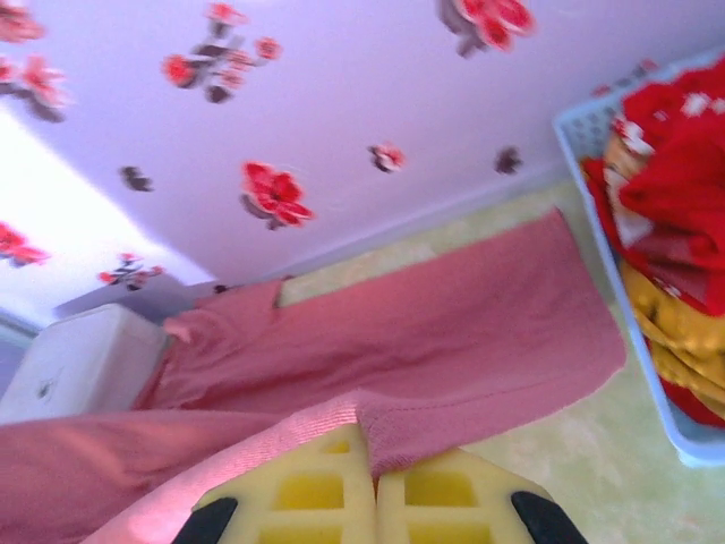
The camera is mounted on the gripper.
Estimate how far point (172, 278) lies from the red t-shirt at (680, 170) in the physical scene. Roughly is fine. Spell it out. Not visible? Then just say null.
Sixty-seven centimetres
